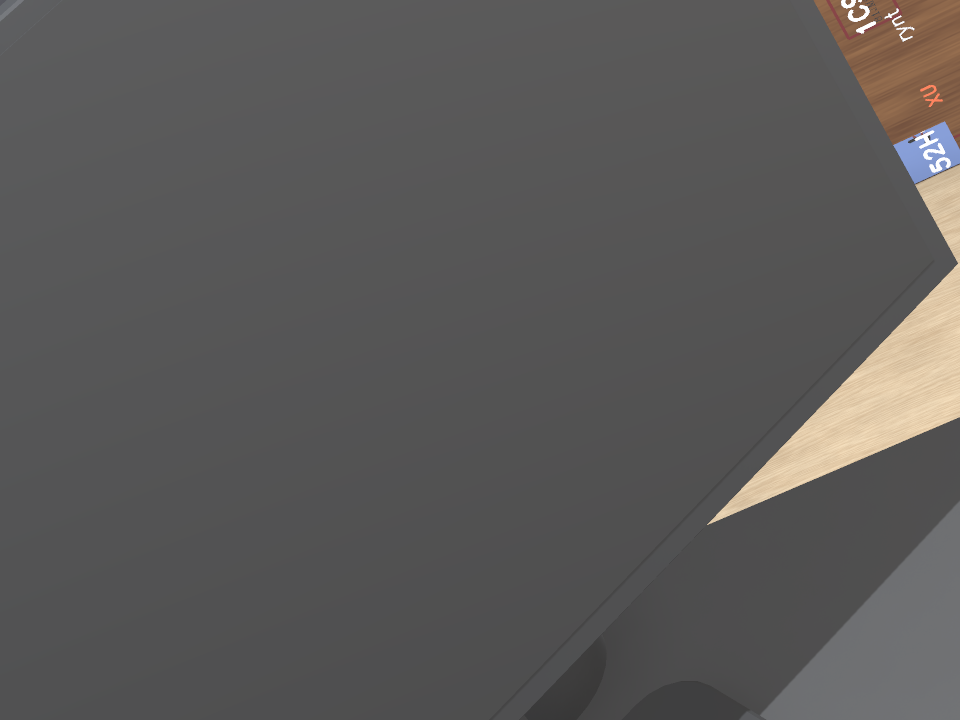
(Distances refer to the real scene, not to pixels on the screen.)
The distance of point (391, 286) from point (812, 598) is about 32.3 centimetres.
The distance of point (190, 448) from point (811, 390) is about 26.9 centimetres.
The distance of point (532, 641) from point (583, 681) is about 18.8 centimetres.
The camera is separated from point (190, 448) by 86.3 centimetres.
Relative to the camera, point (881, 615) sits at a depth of 109.8 centimetres.
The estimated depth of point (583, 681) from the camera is 114.8 centimetres.
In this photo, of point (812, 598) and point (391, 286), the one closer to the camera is point (391, 286).
